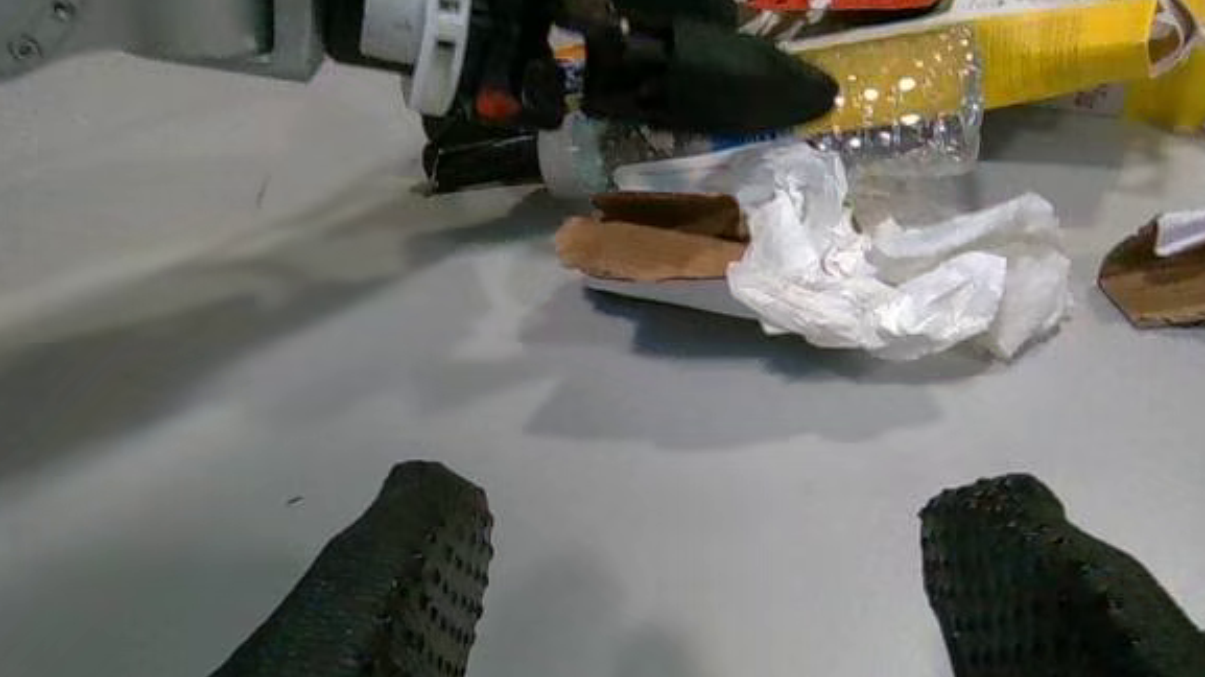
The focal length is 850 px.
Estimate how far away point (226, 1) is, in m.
0.20
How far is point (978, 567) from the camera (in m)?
0.09
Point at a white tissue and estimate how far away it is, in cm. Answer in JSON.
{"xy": [899, 291], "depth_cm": 22.1}
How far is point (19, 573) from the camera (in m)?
0.20
